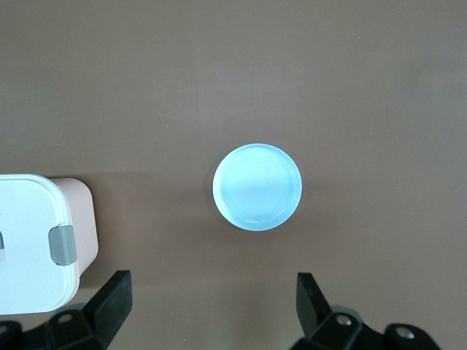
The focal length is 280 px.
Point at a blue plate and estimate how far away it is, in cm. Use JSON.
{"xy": [257, 187], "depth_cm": 59.9}
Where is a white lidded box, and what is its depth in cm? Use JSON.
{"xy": [33, 241], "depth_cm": 45.5}
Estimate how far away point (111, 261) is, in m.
0.632
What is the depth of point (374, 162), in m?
0.597
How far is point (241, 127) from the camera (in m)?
0.588
